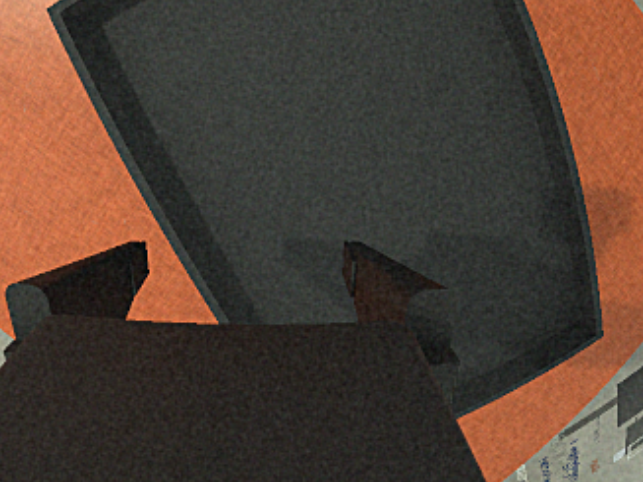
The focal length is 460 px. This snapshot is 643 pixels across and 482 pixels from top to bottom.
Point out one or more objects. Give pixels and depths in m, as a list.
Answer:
- tray (349, 109): 0.215 m

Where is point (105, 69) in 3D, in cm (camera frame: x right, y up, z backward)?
(-10.6, 8.2, -19.4)

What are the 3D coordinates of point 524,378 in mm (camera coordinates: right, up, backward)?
(131, -91, -268)

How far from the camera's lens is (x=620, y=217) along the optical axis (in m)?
0.260

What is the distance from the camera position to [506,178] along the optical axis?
237mm

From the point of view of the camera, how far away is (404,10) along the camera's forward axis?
0.651ft

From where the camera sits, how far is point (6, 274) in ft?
0.771

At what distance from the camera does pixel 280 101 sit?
21.0 cm

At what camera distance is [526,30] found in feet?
0.613

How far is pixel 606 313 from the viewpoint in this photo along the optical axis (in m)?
0.290

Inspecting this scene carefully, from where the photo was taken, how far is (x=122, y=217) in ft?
0.747
